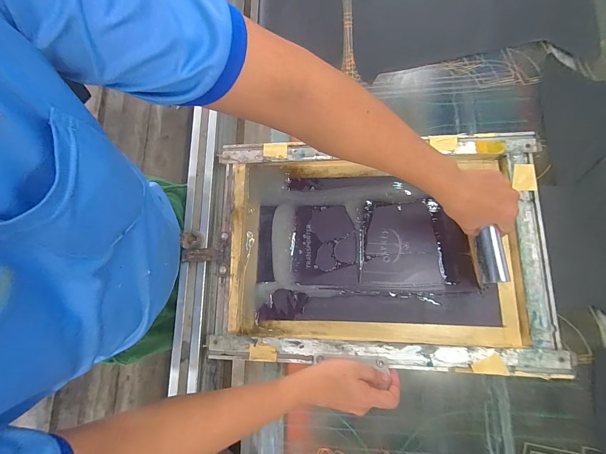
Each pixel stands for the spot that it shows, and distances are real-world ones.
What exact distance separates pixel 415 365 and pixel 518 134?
0.427 metres

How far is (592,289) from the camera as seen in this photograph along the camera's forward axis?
1.578 feet

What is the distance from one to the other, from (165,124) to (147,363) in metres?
1.153

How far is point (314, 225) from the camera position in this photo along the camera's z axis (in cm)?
56.7

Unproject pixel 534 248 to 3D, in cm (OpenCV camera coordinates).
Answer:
(37.0, 3.4, 47.9)

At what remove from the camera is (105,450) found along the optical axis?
0.291 meters

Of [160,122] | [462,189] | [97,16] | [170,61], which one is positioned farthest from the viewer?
[160,122]

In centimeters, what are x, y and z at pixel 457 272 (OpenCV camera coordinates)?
(26.5, 7.7, 51.5)

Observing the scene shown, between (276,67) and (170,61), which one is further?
(276,67)

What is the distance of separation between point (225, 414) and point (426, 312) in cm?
34.7

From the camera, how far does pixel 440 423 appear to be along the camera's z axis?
473mm

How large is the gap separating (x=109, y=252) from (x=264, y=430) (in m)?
0.410

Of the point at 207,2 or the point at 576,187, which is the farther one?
the point at 576,187

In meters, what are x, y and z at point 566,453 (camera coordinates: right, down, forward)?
(0.385, 0.331, 0.439)

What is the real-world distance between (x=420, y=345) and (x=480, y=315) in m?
0.115

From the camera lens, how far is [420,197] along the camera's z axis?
1.793 ft

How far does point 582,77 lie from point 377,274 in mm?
513

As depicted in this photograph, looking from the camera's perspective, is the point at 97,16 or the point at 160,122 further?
the point at 160,122

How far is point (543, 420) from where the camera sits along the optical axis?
0.454 metres

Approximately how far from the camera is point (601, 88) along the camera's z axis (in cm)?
54.0

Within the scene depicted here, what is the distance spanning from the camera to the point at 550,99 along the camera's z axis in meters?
0.549

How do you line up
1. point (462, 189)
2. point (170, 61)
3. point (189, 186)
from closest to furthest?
point (170, 61)
point (462, 189)
point (189, 186)

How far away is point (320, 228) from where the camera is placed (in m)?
0.564
